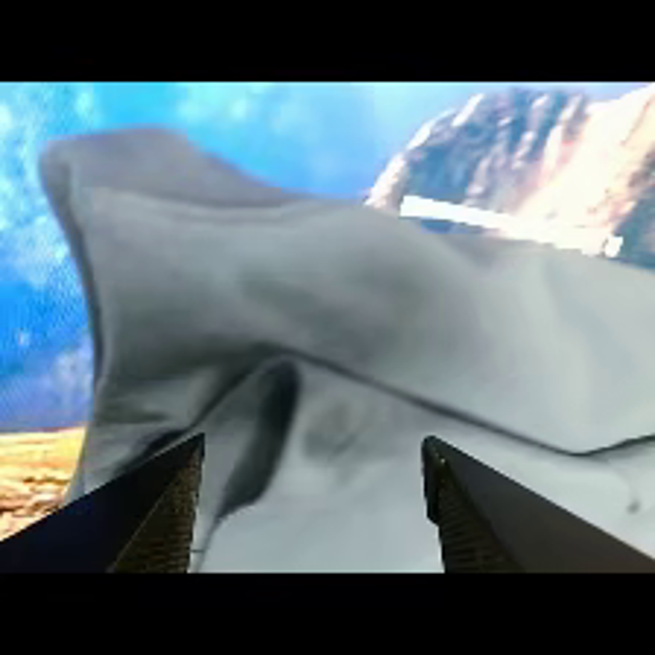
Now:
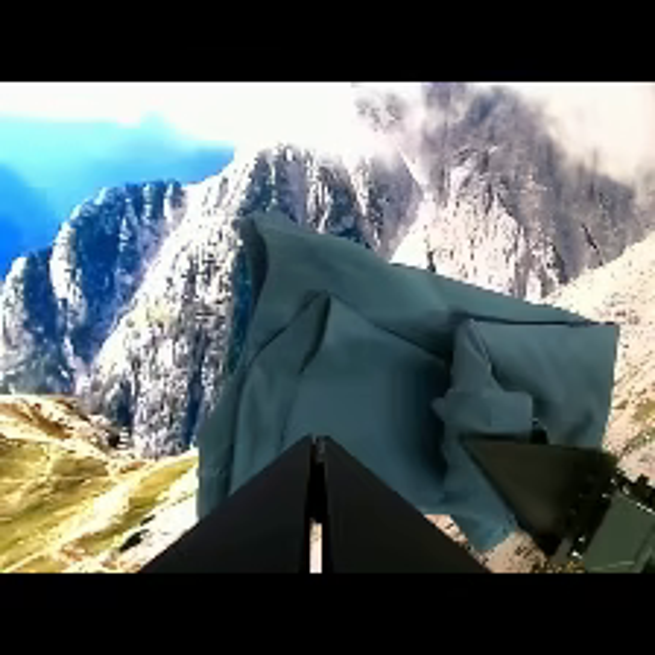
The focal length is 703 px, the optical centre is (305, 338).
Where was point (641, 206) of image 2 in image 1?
out of view
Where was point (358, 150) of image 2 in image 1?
out of view
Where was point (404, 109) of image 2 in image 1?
out of view
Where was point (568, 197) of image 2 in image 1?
out of view
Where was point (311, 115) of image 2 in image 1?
out of view
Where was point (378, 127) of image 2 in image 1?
out of view
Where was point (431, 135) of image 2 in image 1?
out of view
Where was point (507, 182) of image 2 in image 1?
out of view
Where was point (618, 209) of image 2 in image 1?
out of view
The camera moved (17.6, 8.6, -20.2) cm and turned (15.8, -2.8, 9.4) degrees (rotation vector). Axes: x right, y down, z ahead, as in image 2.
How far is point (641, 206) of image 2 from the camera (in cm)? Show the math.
Match in image 1: out of view, so can't triangulate
Depth ≈ 61.8 cm
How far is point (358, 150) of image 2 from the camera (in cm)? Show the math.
Match in image 1: out of view, so can't triangulate
Depth ≈ 49.1 cm
